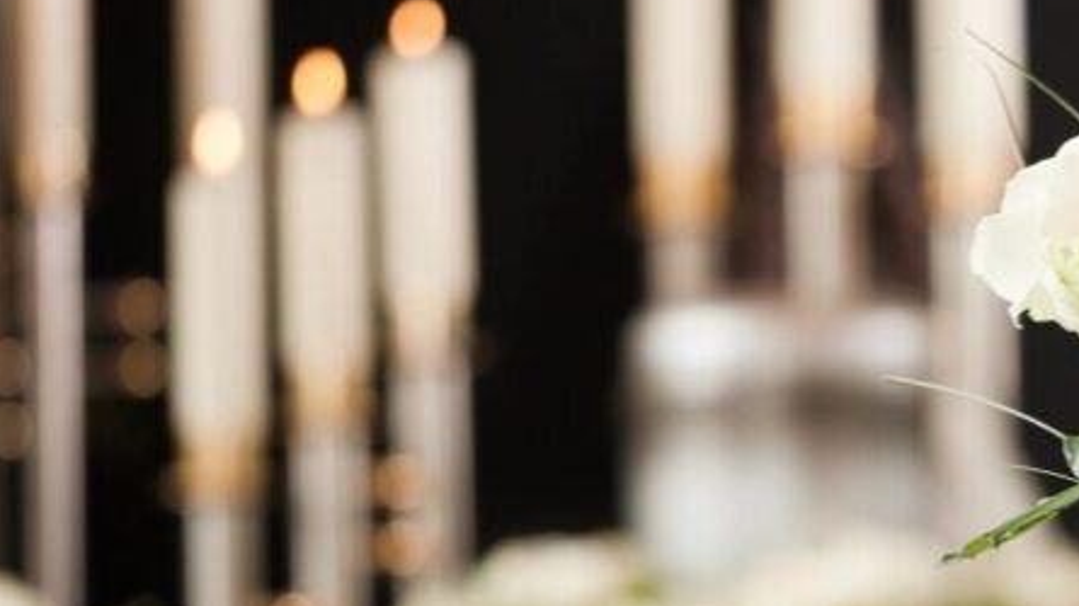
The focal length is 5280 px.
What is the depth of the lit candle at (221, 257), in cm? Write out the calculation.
Edge pixels: (215, 108), (222, 445)
True size ≈ 22.5 cm
Size in pixels = √((222 − 215)² + (445 − 108)²) = 337 px
Depth = focal length × true size ÷ size in pixels = 5280 × 22.5 ÷ 337 = 352.5 cm
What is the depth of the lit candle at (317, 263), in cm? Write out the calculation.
Edge pixels: (319, 50), (327, 430)
True size ≈ 26.3 cm
Size in pixels = √((327 − 319)² + (430 − 50)²) = 380 px
Depth = focal length × true size ÷ size in pixels = 5280 × 26.3 ÷ 380 = 365.4 cm
